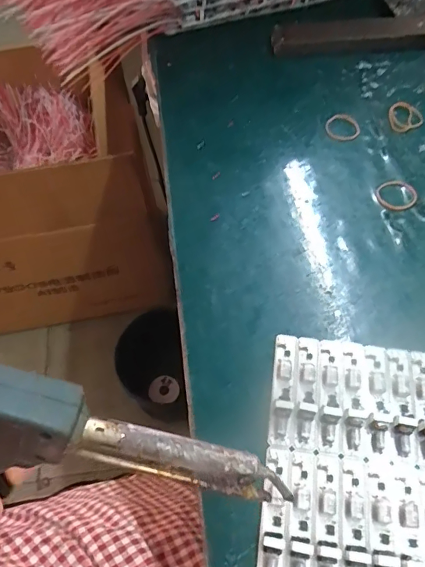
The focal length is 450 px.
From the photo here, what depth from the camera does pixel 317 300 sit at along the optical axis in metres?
0.326

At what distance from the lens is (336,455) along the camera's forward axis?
27.5 cm

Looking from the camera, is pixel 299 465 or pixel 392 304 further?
pixel 392 304

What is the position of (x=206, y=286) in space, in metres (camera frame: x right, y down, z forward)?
(-0.005, 0.002, 0.338)

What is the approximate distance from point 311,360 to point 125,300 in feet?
2.599

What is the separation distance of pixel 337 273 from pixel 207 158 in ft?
0.509

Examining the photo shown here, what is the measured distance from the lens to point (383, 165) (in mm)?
390

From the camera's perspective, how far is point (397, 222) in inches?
14.13

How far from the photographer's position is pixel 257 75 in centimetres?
47.1

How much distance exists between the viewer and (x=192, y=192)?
38.4 cm

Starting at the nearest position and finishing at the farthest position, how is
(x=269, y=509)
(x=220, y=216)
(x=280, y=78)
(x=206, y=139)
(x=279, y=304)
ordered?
1. (x=269, y=509)
2. (x=279, y=304)
3. (x=220, y=216)
4. (x=206, y=139)
5. (x=280, y=78)

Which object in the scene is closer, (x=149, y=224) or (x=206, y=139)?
(x=206, y=139)

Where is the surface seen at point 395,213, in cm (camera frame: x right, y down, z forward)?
(14.7, -5.6, 36.3)

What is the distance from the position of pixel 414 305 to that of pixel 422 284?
0.067 ft

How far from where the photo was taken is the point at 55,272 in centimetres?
93.2

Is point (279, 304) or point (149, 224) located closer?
point (279, 304)

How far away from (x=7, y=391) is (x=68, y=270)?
0.782 meters

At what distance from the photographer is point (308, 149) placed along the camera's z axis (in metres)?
0.405

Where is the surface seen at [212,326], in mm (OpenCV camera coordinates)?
(0, 31, 320)

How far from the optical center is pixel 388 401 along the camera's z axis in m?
0.287

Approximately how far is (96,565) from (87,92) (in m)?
0.802

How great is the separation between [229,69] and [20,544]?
1.577 feet

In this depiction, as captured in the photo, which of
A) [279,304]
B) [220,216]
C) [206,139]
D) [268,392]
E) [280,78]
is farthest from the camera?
[280,78]
